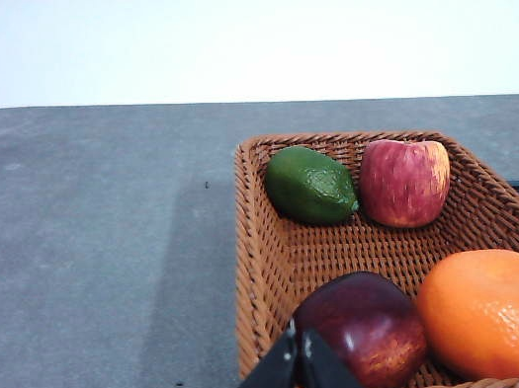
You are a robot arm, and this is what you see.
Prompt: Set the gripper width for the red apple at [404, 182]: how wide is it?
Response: Side to side, the width of the red apple at [404, 182] is about 68 mm.

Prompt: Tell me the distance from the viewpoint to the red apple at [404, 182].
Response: Seen from the camera, the red apple at [404, 182] lies at a depth of 330 mm.

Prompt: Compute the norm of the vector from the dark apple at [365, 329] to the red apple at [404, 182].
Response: The 3D distance between the dark apple at [365, 329] and the red apple at [404, 182] comes to 164 mm.

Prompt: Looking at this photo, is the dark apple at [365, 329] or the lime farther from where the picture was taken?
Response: Comparing the lime and the dark apple at [365, 329], the more distant object is the lime.

